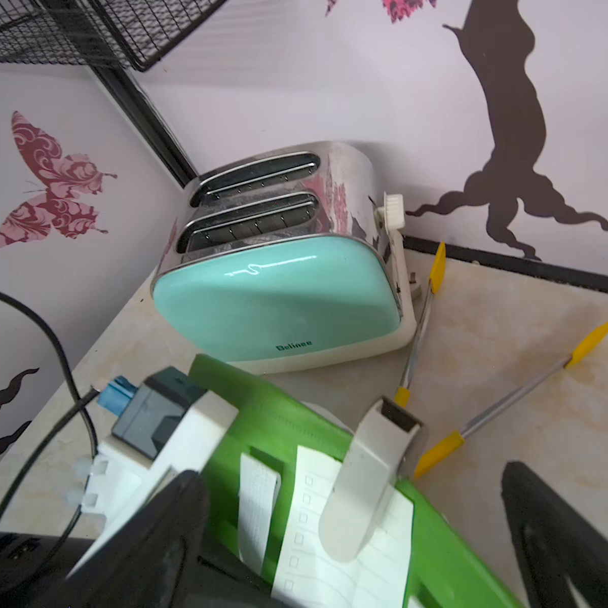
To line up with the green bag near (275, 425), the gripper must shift left.
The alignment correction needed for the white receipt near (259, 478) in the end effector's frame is 0.057 m to the left and 0.090 m down.
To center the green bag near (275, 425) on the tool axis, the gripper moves 0.047 m to the left and 0.064 m down.
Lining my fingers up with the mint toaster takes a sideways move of 0.070 m to the left.
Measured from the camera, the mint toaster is 0.319 m away.
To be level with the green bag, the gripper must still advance 0.083 m.
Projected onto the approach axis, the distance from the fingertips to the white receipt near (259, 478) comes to 0.070 m.
